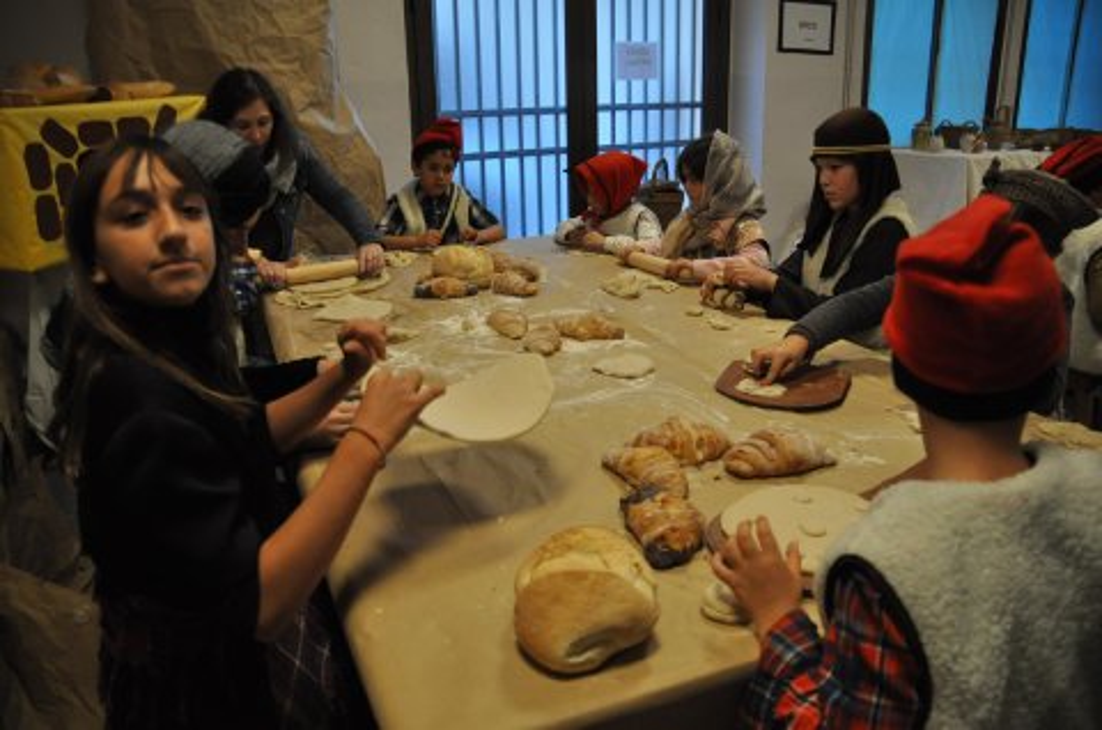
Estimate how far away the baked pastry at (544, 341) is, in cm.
198.4
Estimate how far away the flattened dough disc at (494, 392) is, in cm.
129.7
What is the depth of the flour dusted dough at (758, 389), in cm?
167.6
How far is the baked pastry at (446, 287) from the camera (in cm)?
250.5
